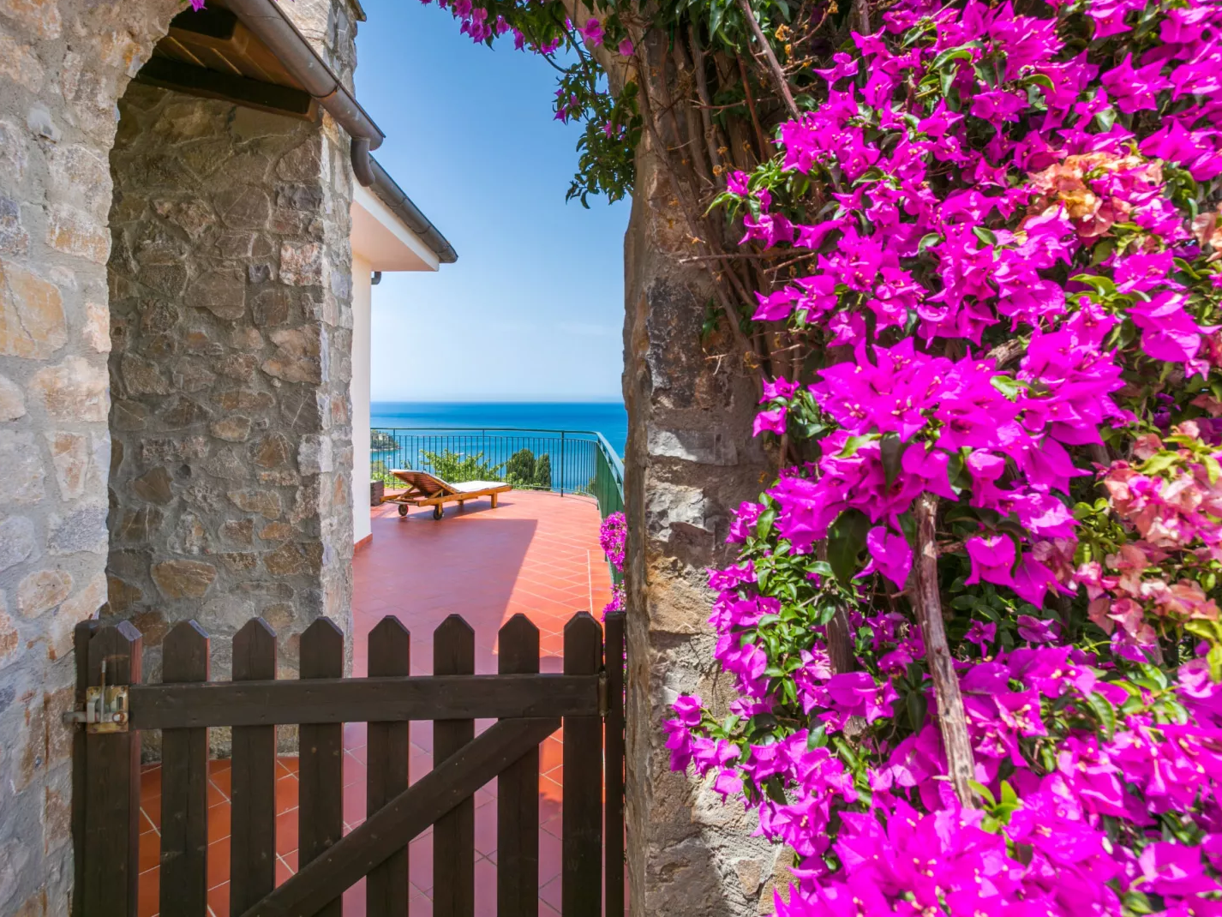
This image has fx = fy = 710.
the gate crossbar located at [364, 698] depth from viewpoint: 4.4 ft
the spot at [79, 370] camera range: 4.6 ft
camera range to the spot at [1142, 263]: 2.7 ft
farther from camera (the spot at [774, 180] vs the spot at [31, 661]): the spot at [31, 661]
